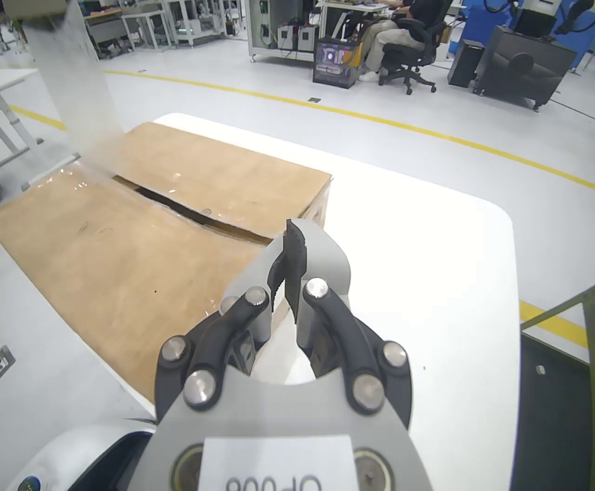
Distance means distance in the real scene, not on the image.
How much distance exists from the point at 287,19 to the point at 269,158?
12.200ft

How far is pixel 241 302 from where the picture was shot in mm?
83

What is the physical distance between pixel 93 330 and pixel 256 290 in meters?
0.14

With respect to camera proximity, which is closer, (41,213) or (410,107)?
(41,213)

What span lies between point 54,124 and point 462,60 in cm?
445.6

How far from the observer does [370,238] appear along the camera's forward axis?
1.290 feet

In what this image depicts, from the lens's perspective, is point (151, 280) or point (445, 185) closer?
point (151, 280)

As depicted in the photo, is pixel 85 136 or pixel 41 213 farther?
pixel 85 136

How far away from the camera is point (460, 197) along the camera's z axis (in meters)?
0.45

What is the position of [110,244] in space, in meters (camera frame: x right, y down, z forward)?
(-0.153, 0.006, 0.187)

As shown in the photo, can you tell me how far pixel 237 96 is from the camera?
7.510ft

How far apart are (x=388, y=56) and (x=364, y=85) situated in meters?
0.37

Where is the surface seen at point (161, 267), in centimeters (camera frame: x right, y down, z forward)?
(-9.9, 2.3, 17.2)

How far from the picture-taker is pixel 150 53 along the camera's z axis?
3.50 m

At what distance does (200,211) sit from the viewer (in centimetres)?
20.0

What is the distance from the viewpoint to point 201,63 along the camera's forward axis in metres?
3.06

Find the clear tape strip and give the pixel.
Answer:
(76,83)

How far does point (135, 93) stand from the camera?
8.028ft
